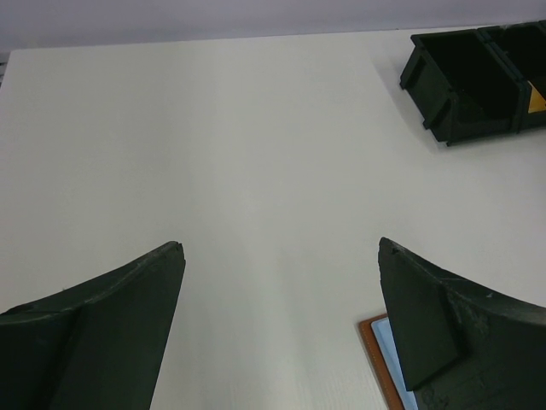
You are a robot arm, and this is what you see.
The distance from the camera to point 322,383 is 346 mm.
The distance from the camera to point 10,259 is 385 mm.
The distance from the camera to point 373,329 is 369 mm.
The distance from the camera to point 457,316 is 81 mm.
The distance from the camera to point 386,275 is 137 mm.
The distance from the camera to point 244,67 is 566 mm.
